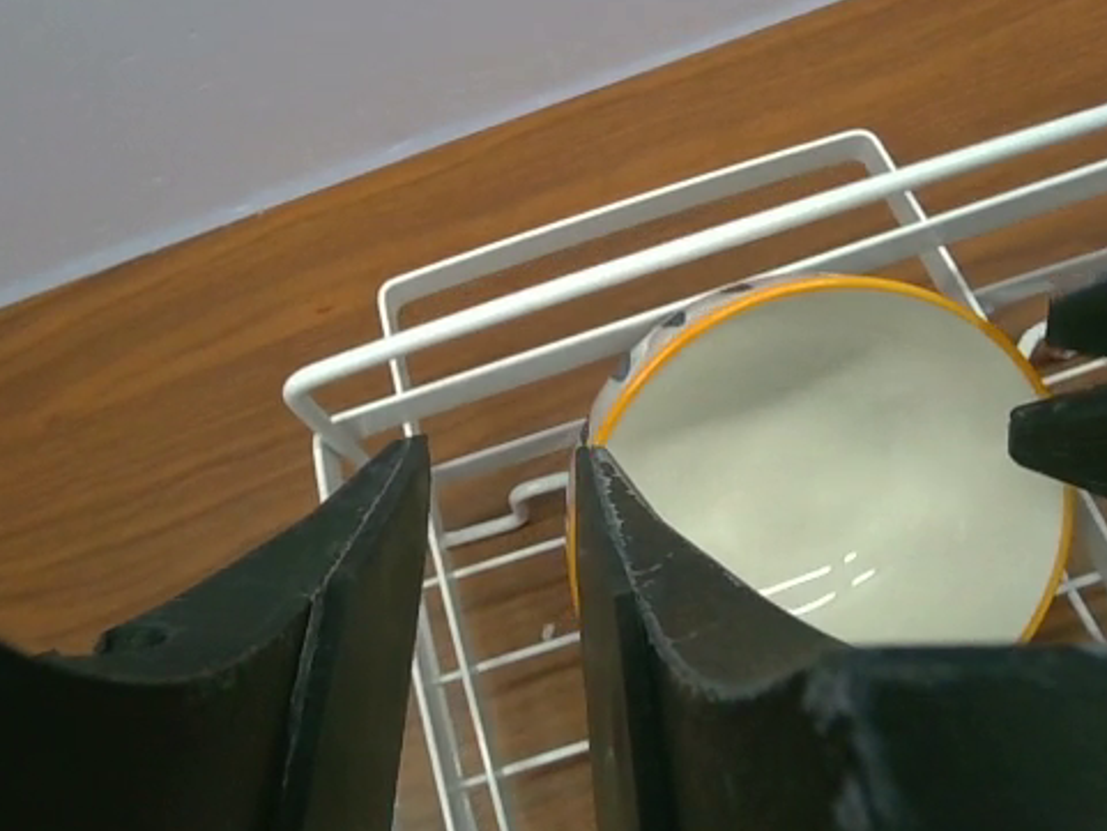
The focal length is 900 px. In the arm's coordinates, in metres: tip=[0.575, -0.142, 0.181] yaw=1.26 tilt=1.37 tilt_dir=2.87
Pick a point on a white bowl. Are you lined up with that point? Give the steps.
White bowl: pixel (813, 424)
Where the gripper would land if lowered straight down: (602, 642)
Error right in the picture ≈ 0.060 m
Error up in the picture ≈ 0.029 m
Picture right, in the arm's axes = (cos(yaw), sin(yaw)) = (cos(1.26), sin(1.26)) = (0.306, 0.952)
Picture up, in the arm's axes = (-sin(yaw), cos(yaw)) = (-0.952, 0.306)
Move = error right × picture right + error up × picture up = 0.060 × (0.306, 0.952) + 0.029 × (-0.952, 0.306) = (-0.009, 0.066) m
Goal = tip + move = (0.575, -0.142) + (-0.009, 0.066) = (0.566, -0.076) m
Distance to move = √((-0.009)² + 0.066²) = 0.067 m
Lined up (within 0.02 m)? 0.067 ≥ 0.02, so no
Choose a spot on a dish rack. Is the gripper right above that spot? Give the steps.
Dish rack: pixel (919, 235)
Where the gripper would land if lowered straight down: (602, 642)
Error right in the picture ≈ 0.091 m
Error up in the picture ≈ 0.073 m
Picture right, in the arm's axes = (cos(yaw), sin(yaw)) = (cos(1.26), sin(1.26)) = (0.306, 0.952)
Picture up, in the arm's axes = (-sin(yaw), cos(yaw)) = (-0.952, 0.306)
Move = error right × picture right + error up × picture up = 0.091 × (0.306, 0.952) + 0.073 × (-0.952, 0.306) = (-0.042, 0.109) m
Goal = tip + move = (0.575, -0.142) + (-0.042, 0.109) = (0.533, -0.033) m
Distance to move = √((-0.042)² + 0.109²) = 0.117 m
Lined up (within 0.02 m)? 0.117 ≥ 0.02, so no
